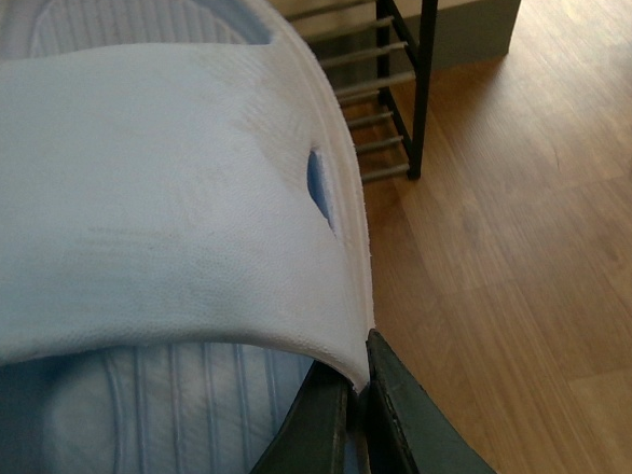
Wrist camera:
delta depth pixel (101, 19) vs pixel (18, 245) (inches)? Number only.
2.0
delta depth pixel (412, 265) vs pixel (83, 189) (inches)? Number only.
20.7
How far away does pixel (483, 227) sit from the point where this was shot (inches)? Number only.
24.1
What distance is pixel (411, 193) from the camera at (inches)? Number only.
25.9
